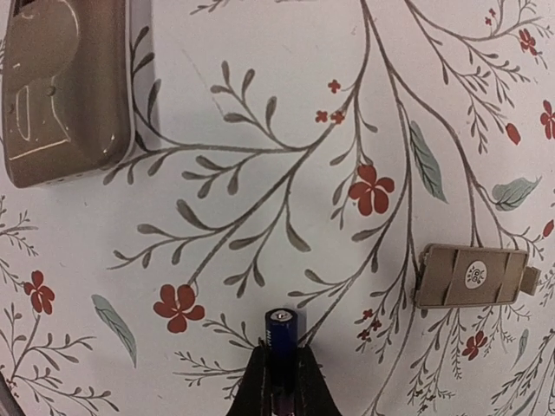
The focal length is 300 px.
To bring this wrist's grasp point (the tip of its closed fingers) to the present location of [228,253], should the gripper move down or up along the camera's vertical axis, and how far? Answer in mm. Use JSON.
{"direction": "up", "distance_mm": 38}

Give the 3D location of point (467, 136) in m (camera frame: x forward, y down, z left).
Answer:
(0.087, -0.024, -0.066)

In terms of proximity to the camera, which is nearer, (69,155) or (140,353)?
(69,155)

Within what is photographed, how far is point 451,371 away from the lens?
3.98 inches

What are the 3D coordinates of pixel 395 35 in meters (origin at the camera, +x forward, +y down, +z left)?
(0.082, -0.057, -0.038)

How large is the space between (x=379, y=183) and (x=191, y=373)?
9.5 cm

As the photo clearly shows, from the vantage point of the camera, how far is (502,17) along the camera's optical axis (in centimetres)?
8.1

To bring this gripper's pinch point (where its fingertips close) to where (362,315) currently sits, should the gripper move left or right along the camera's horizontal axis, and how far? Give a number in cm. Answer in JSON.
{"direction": "right", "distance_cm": 2.8}

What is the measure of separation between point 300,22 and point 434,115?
0.053 m

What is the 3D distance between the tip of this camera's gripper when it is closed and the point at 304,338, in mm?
10

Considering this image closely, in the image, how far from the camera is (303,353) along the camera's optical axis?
0.084 m

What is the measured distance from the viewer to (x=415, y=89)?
8.4 centimetres

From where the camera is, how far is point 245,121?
0.084 m

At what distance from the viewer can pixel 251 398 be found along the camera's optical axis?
0.205ft

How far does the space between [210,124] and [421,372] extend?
0.407 feet

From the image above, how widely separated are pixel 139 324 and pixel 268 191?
0.217 feet

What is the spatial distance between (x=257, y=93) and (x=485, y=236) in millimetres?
96

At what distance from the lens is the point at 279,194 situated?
87 mm

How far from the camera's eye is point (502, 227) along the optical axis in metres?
0.093

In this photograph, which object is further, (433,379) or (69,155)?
(433,379)

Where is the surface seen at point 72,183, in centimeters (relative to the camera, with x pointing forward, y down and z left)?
(8.4, -0.8, 7.0)

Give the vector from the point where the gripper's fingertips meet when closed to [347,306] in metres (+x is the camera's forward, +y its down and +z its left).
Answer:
(0.000, -0.019, -0.022)

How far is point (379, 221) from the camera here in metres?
0.090

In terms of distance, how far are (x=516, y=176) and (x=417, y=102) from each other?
0.053 metres

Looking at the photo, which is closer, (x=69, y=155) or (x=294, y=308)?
(x=69, y=155)
